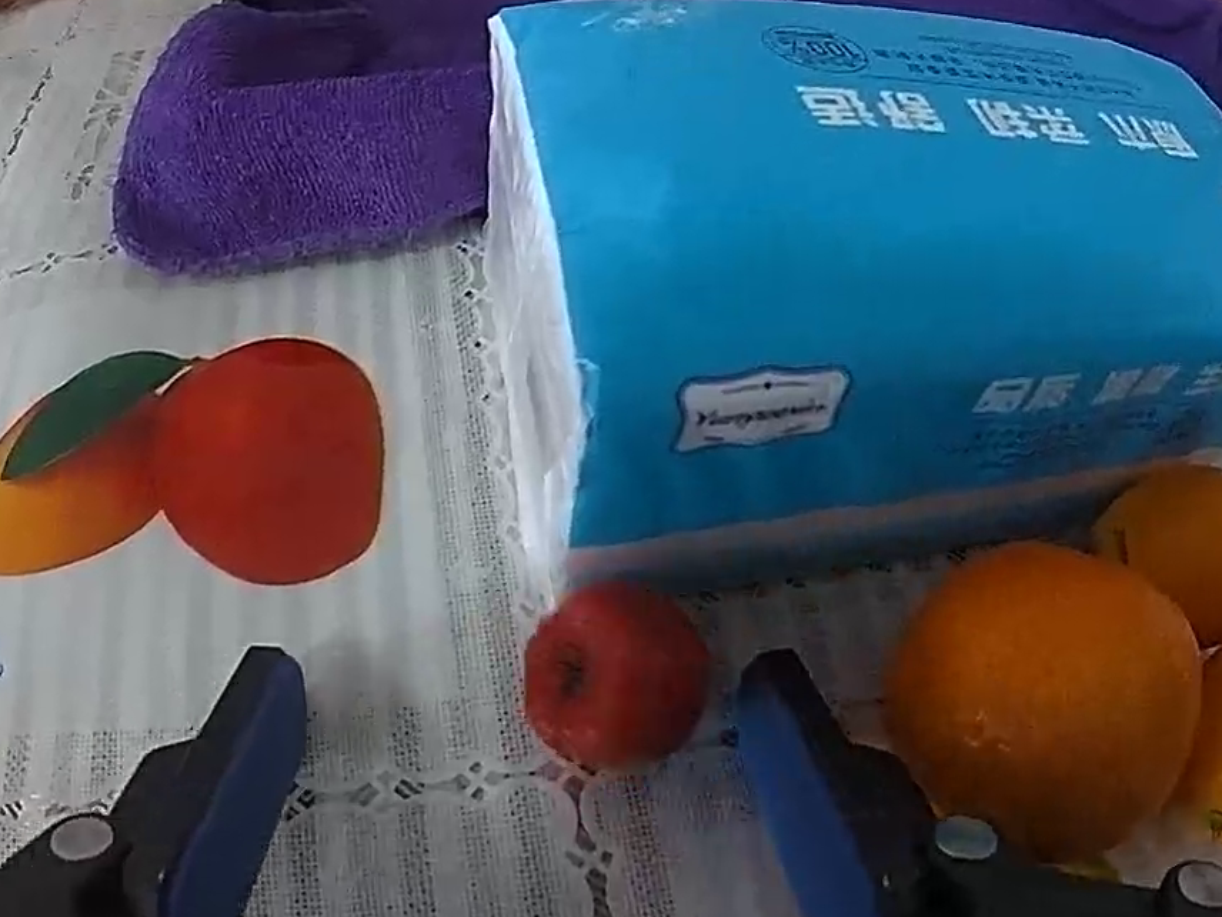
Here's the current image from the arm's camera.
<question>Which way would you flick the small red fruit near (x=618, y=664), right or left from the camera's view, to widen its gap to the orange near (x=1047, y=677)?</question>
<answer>Left</answer>
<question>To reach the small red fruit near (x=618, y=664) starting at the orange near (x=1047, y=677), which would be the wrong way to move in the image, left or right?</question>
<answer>Right</answer>
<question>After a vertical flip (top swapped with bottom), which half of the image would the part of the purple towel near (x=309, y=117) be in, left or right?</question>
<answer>Left</answer>
